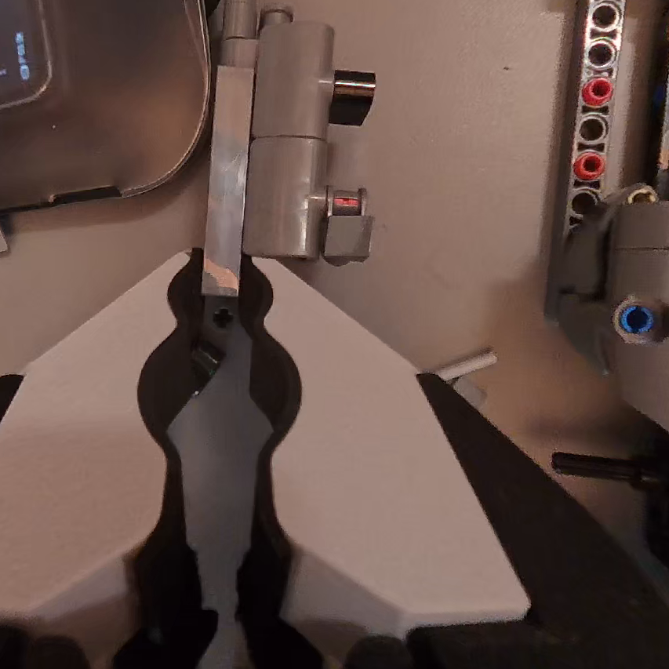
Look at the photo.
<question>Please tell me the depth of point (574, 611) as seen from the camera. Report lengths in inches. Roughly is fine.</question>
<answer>~3 inches</answer>
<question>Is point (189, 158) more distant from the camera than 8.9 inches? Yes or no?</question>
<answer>No</answer>
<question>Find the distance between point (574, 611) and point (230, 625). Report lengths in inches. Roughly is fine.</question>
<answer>~5 inches</answer>
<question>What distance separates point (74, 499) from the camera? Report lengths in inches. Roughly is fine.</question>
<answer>~3 inches</answer>
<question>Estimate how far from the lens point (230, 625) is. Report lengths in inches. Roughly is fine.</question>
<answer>~7 inches</answer>
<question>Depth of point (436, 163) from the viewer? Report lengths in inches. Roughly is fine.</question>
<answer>~6 inches</answer>
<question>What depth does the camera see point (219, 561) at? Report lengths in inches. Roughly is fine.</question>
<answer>~7 inches</answer>
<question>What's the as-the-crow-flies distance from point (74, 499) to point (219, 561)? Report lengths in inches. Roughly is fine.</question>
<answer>~4 inches</answer>
